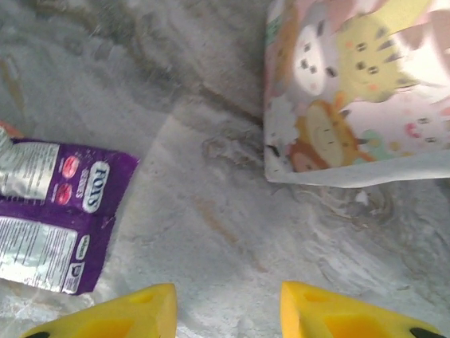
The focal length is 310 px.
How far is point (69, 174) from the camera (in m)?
0.262
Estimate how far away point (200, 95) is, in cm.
33.3
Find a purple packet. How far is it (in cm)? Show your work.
Pixel: (35, 208)
Edges: (10, 280), (49, 142)
Size in the image = √((49 − 10)² + (280 − 142)²) = 143 px
Real size ≈ 11.6 cm
Distance = focal length × real size ÷ size in the image = 310 × 11.6 ÷ 143 = 25.1 cm
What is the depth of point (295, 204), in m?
0.373
